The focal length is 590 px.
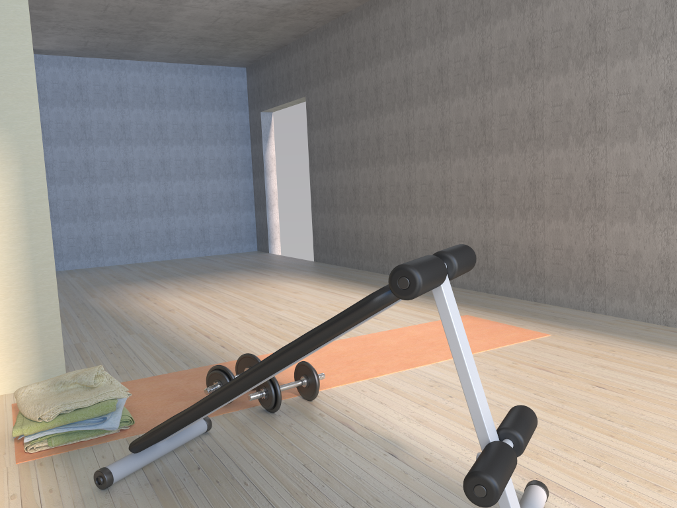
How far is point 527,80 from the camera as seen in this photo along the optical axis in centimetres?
426

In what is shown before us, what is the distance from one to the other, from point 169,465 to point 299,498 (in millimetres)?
526

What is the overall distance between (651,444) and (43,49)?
7683mm

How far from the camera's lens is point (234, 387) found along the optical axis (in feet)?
5.36

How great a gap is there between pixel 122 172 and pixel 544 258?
593cm

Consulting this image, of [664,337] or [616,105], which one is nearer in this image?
[664,337]

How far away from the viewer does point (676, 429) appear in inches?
83.3

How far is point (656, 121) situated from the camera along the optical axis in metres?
3.47

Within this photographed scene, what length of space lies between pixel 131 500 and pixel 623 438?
167 centimetres

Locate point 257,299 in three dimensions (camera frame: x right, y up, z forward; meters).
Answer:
(-0.70, -0.39, 5.04)

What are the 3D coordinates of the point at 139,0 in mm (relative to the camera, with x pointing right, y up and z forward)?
(-1886, 2401, 5566)

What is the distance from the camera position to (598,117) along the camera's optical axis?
380 centimetres

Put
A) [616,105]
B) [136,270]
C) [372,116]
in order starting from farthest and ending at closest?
[136,270] → [372,116] → [616,105]

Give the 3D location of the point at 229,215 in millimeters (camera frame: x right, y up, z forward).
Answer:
(-1648, 572, 8829)

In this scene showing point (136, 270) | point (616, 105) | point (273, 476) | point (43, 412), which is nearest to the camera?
point (273, 476)

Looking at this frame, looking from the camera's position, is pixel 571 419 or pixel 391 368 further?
pixel 391 368

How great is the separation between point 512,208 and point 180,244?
540 cm

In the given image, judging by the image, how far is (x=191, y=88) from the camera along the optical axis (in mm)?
8404

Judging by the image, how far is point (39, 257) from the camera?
2.88 metres

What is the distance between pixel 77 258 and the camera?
7.82 metres

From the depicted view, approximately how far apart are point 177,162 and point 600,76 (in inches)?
241

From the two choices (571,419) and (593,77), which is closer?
(571,419)

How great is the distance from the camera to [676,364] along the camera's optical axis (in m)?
2.83
